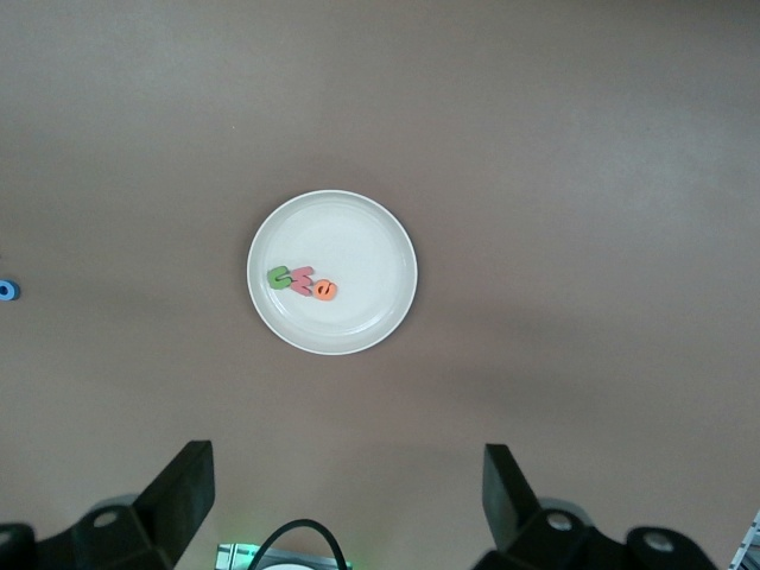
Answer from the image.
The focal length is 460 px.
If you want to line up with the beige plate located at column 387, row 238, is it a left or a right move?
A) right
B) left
A
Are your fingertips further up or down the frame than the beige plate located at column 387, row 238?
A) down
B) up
A
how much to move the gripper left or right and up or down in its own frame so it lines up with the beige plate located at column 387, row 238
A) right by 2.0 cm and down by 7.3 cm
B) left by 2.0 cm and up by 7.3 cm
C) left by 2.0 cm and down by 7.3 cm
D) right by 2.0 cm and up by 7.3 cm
D
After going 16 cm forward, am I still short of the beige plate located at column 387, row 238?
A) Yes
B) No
A
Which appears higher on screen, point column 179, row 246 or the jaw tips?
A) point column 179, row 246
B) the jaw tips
A
